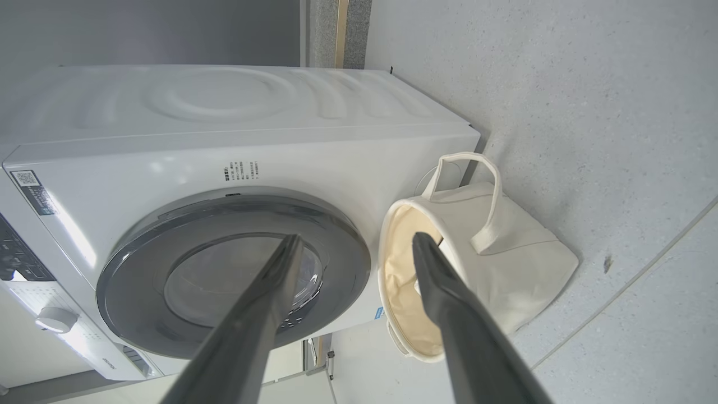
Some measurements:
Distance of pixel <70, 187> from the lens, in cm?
35.1 centimeters

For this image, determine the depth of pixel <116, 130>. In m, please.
0.395 meters

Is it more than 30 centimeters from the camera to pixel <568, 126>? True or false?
True

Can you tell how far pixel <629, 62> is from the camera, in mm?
370 millimeters

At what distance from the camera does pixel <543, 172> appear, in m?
0.507 meters

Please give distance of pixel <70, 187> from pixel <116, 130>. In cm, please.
9.9 centimeters

